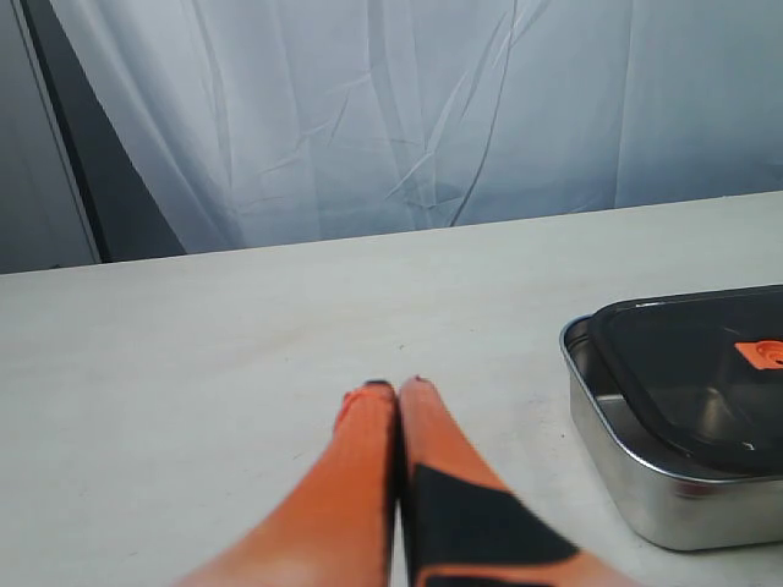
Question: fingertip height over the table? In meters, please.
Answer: 0.207 metres.

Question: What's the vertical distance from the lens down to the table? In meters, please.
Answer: 0.289 metres.

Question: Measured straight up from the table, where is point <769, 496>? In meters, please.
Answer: 0.054 metres.

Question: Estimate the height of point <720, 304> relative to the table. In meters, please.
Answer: 0.065 metres.

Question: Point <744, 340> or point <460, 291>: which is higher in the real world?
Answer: Point <744, 340>.

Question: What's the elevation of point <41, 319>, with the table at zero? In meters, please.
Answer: 0.000 metres.

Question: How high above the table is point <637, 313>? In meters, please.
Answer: 0.064 metres.

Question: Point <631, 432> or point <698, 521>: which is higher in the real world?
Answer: Point <631, 432>.

